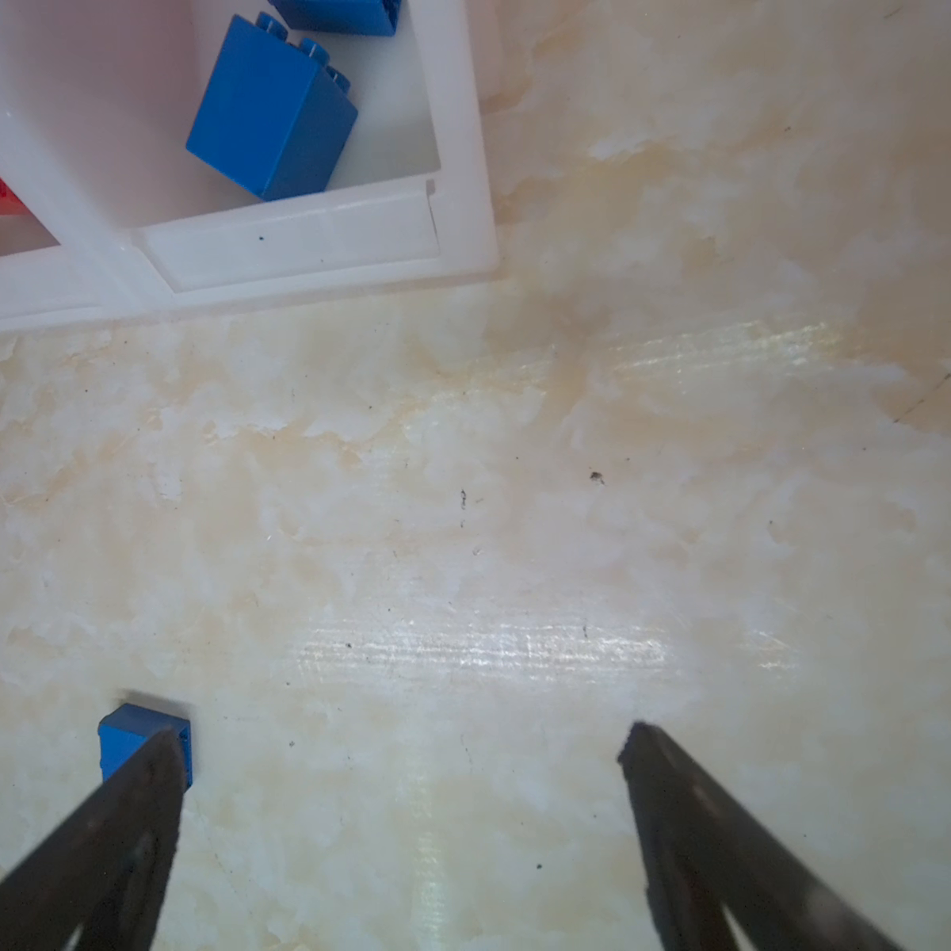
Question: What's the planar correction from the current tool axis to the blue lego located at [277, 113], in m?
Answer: Left by 0.034 m and up by 0.101 m

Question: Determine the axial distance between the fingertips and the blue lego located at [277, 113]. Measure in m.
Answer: 0.120 m

